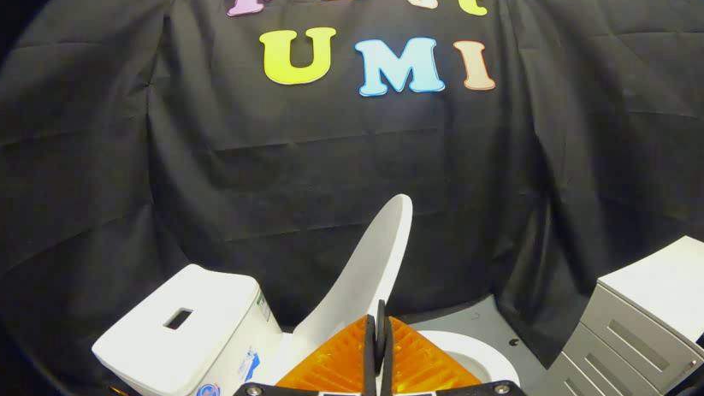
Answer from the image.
Prompt: Distance of the tank near [187, 336] from the lens? No need to be exact.
Response: It's about 31 centimeters away.

Prompt: For this image, determine the depth of pixel [344, 242]. No need to be exact.
Response: Close to 113 centimeters.

Prompt: What's the distance to pixel [469, 189] from the camera position? No need to be exact.
Response: That's 115 centimeters.

Prompt: How far is pixel [344, 242] to pixel [577, 186]? No need to be exact.
Response: 98 centimeters

Prompt: What's the 3D distance pixel [411, 263] to the tank near [187, 336]? No need to be exact.
Response: ~101 centimeters

Prompt: If I'm looking through this camera, how far away is pixel [411, 263]? No need to be exact.
Response: It's about 118 centimeters away.

